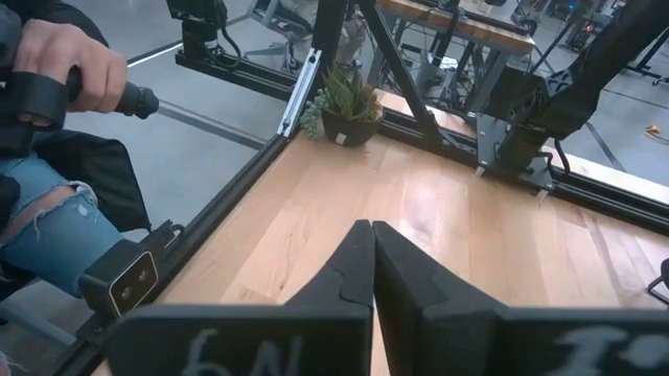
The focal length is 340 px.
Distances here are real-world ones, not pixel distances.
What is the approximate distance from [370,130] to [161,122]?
1753mm

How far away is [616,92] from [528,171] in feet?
17.007

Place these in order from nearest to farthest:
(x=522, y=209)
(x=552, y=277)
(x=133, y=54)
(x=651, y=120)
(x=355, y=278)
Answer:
(x=355, y=278)
(x=552, y=277)
(x=522, y=209)
(x=133, y=54)
(x=651, y=120)

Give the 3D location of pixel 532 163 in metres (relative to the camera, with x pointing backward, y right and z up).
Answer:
(-0.578, 0.340, 0.043)

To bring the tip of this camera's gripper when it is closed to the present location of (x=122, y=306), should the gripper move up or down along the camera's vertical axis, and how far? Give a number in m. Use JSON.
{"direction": "down", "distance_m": 0.074}

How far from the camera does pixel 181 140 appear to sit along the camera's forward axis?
1.822 m

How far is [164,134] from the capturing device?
1842mm

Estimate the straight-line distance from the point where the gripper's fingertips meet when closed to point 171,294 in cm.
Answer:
26.4

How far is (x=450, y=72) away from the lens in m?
2.805

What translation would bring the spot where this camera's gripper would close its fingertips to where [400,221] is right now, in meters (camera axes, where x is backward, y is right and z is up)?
(-0.334, 0.076, -0.025)

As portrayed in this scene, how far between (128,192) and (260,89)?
0.444 meters

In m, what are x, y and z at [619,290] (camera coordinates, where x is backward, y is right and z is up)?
(-0.427, 0.363, -0.131)

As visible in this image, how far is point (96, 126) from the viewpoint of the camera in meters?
1.773

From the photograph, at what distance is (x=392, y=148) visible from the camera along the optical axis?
578mm

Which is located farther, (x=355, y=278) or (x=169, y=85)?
(x=169, y=85)

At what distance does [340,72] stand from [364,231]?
435 millimetres

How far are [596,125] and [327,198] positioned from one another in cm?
397.8

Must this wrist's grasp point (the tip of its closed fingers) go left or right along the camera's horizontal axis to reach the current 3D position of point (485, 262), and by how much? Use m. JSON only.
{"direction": "right", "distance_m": 0.177}

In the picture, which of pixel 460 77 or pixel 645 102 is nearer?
pixel 460 77

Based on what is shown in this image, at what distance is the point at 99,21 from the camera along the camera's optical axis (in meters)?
2.814

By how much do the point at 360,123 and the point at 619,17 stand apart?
1.102ft

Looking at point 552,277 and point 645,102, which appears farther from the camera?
point 645,102

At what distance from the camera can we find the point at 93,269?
0.248 meters

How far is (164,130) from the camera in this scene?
186.5cm

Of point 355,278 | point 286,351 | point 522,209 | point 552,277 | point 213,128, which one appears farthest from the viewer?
point 213,128

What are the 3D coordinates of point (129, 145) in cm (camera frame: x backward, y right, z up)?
(-170.9, -104.0, 21.7)

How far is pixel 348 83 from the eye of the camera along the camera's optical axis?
1.590 feet
